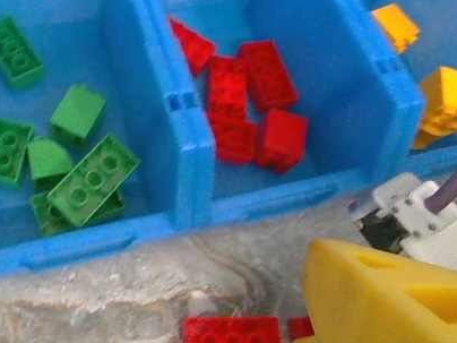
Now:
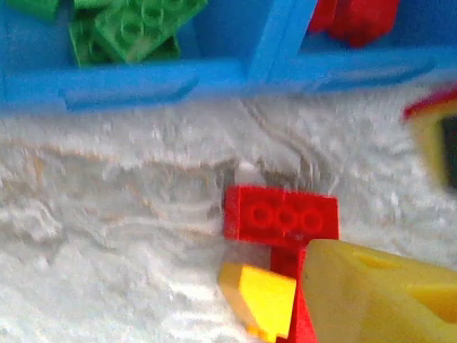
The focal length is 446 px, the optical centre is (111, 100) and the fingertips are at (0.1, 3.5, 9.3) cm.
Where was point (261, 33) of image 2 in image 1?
[176, 195]
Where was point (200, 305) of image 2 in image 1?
out of view
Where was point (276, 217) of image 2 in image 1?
out of view
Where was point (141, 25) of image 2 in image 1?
[86, 190]
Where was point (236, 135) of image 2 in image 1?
[186, 267]
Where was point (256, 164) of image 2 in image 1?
[206, 292]
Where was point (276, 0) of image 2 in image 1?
[180, 170]
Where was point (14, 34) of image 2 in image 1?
out of view
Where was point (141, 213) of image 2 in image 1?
out of view
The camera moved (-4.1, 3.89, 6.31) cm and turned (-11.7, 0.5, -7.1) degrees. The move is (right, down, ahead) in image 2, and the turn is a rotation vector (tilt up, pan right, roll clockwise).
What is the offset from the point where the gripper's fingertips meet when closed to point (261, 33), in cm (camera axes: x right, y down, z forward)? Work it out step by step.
In image 1: (176, 195)
Lens distortion: small
With the camera's turn undone = (176, 195) rotated by (11.7, -0.5, 7.1) degrees = (164, 110)
Shift in x = 164 - 261 = -97 px
Pixels from centre = 164 - 111 = 53 px
Depth = (focal length * move right - pixels from centre * move ahead) / shift = (446 * (-4.1) - 53 * 6.31) / (-97) = (-1828.6 - 334.43) / (-97) = -2163.03 / (-97) = 22.3 cm
Right of the camera = (x - centre x) * depth / focal length = (261 - 111) * 22.3 / 446 = 7.5 cm
Down from the camera = (y - centre y) * depth / focal length = (33 - 100) * 22.3 / 446 = -3.4 cm
From the fingertips = (right, down, depth) - fingertips = (7.5, -3.4, 22.3) - (0.1, 3.5, 9.3) = (7.4, -6.9, 13.0) cm
Is that point where the fingertips would close? no
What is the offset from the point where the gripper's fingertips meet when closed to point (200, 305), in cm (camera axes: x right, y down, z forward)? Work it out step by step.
In image 1: out of view, so can't triangulate
Estimated depth: about 25.9 cm
Right of the camera = (x - centre x) * depth / focal length = (200 - 111) * 25.9 / 446 = 5.2 cm
Down from the camera = (y - centre y) * depth / focal length = (305 - 100) * 25.9 / 446 = 11.9 cm
From the fingertips = (right, down, depth) - fingertips = (5.2, 11.9, 25.9) - (0.1, 3.5, 9.3) = (5.1, 8.4, 16.6) cm
Is that point where the fingertips would close? no
